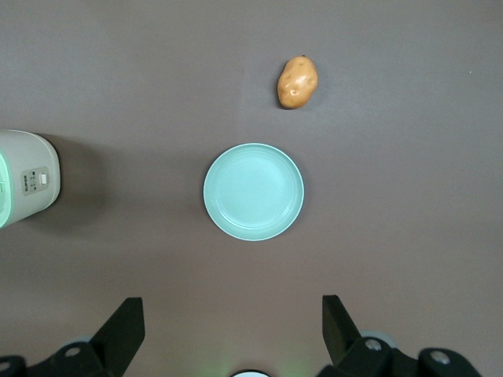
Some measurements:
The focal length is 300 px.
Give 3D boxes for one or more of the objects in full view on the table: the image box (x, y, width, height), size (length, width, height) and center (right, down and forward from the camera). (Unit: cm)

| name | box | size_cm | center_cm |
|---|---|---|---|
| turquoise plate | [204, 143, 100, 98] | [19.2, 19.2, 2.0] | [0.4, 0.7, 61.4] |

